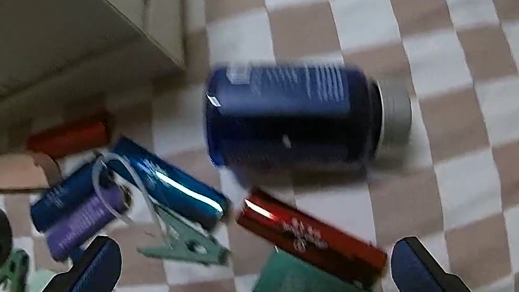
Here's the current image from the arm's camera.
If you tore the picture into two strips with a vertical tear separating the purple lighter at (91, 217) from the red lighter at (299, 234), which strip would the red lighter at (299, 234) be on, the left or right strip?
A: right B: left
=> A
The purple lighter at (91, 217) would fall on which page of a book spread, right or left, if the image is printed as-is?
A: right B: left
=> B
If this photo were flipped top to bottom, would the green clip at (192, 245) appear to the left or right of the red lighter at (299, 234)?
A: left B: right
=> A
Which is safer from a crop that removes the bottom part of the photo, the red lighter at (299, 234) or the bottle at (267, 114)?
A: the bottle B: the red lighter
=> A
